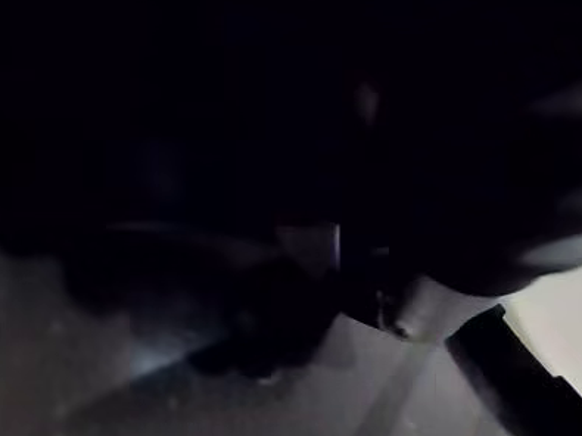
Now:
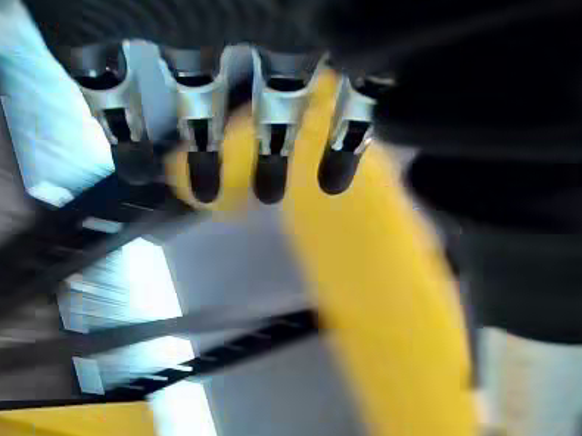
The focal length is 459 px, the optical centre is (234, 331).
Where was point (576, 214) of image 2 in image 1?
on the gripper
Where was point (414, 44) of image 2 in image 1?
on the gripper
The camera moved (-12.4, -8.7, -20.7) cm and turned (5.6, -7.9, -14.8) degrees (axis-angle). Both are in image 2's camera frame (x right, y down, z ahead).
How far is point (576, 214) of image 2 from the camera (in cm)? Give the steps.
Same point in image 1: it moves with the camera, so can't triangulate
Depth ≈ 4.4 cm
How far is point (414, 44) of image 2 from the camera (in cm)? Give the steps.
Same point in image 1: it moves with the camera, so can't triangulate
Depth ≈ 4.2 cm
